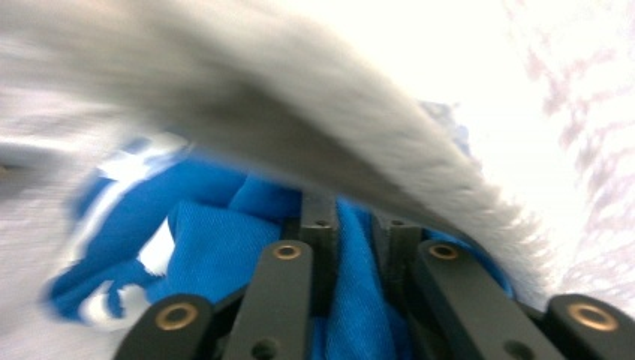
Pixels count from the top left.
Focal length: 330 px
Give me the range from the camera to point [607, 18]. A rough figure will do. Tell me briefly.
Depth: 246 mm.
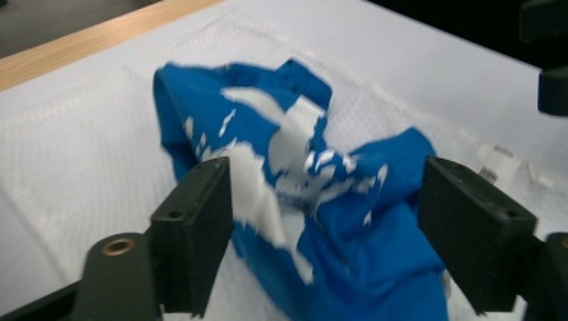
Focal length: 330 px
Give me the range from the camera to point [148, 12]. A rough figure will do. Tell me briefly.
Depth: 421 mm.
